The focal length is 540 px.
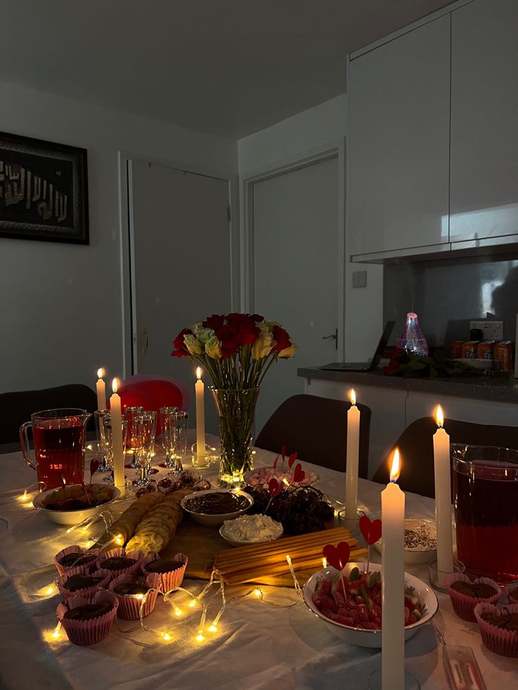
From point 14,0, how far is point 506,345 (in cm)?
257

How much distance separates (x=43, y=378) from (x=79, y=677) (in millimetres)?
2804

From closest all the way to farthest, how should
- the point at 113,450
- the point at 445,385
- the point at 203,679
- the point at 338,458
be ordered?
1. the point at 203,679
2. the point at 113,450
3. the point at 338,458
4. the point at 445,385

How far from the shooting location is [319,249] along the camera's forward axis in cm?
350

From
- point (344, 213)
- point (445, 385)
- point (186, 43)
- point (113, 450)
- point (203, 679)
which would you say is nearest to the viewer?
point (203, 679)

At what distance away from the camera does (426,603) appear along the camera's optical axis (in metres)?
0.60

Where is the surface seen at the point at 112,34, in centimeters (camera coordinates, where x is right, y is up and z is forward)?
(-67, 142, 246)

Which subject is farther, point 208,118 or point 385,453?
point 208,118

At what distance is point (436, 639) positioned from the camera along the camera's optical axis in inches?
23.7

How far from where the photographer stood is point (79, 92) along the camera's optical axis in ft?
10.2

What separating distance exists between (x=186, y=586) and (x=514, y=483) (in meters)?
0.46

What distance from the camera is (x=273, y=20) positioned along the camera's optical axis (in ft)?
7.73

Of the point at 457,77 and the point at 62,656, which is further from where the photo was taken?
the point at 457,77

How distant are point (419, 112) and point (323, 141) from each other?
0.94 metres

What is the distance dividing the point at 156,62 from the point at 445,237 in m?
1.69

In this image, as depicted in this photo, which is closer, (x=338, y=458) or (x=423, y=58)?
(x=338, y=458)

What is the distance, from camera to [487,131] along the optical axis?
87.8 inches

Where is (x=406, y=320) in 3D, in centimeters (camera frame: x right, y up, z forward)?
(80, 13, 293)

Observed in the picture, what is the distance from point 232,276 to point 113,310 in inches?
38.3

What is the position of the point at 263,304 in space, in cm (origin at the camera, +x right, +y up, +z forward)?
(3, 29, 394)

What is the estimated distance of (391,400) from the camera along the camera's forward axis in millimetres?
2350

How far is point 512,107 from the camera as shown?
2145 millimetres

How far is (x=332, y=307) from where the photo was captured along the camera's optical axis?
11.3ft
